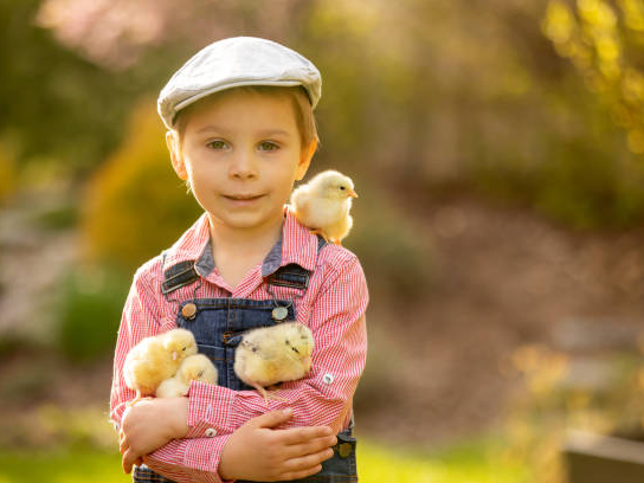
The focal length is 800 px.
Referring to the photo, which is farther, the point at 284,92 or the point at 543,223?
the point at 543,223

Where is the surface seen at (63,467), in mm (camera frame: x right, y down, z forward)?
(-1921, 1675, 5944)

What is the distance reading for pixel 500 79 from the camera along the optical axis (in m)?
13.6

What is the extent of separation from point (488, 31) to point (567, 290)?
410cm

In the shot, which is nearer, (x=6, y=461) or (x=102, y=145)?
(x=6, y=461)

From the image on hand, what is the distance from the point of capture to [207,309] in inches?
79.5

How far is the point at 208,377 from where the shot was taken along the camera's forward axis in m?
1.91

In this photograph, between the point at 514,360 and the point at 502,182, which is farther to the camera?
the point at 502,182

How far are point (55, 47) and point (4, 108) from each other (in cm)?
109

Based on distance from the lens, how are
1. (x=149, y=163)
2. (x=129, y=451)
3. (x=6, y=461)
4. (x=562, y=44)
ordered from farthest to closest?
(x=149, y=163) > (x=6, y=461) > (x=562, y=44) > (x=129, y=451)

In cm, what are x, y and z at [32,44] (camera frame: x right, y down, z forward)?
(-394, -268, 1089)

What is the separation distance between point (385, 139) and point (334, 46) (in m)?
2.01

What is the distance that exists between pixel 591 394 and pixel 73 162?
872cm

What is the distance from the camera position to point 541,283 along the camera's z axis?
39.9 ft

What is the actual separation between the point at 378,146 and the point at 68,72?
5922mm

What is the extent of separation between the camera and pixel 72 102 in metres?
11.0

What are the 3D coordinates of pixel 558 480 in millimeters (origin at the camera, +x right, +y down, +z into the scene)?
(1577, 1593, 5389)

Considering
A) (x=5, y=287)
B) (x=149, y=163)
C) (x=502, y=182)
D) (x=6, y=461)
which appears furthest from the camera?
(x=502, y=182)

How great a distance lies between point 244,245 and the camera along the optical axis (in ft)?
6.93

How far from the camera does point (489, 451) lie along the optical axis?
8007 mm

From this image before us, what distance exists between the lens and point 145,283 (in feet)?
6.92

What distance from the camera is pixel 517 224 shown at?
1352 cm

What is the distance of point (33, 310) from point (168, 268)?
31.3ft
